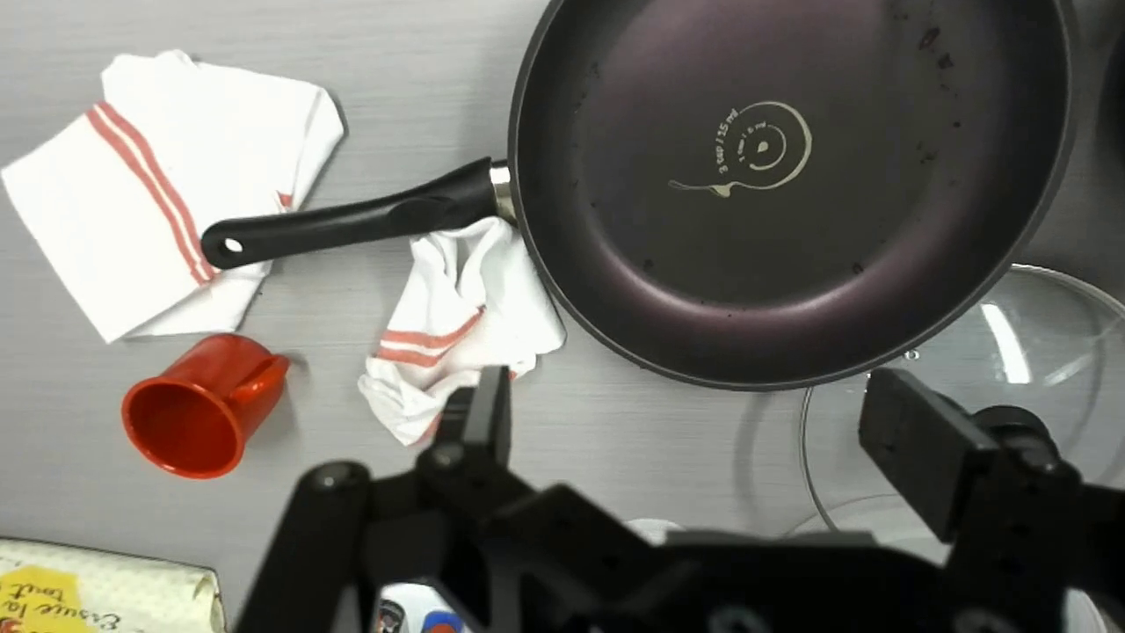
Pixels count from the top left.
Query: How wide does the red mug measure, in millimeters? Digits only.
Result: 76
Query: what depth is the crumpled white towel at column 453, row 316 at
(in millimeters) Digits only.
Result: 432
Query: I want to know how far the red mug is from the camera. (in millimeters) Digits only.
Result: 472
